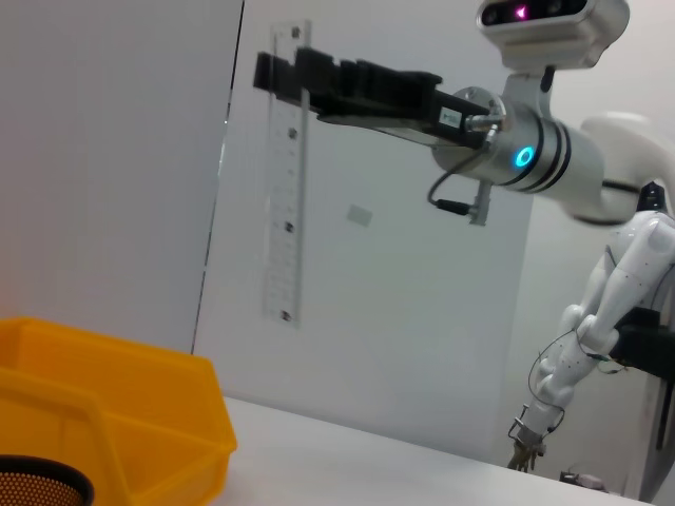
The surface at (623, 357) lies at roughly 1.8 m from the camera.
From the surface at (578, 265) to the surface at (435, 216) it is 1.7 m.
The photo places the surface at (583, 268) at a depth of 2.3 m.
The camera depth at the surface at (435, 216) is 0.8 m.
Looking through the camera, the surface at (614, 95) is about 2.2 m away.
